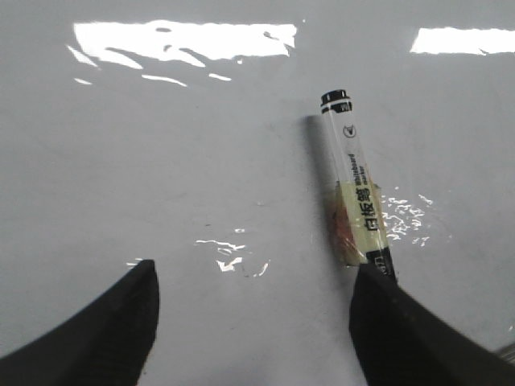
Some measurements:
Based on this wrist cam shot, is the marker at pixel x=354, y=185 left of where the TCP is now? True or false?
false
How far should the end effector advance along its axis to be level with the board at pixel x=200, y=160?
9.3 cm
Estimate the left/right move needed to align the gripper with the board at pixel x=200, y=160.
2.7 cm left
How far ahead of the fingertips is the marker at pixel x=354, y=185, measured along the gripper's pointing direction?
8.5 cm
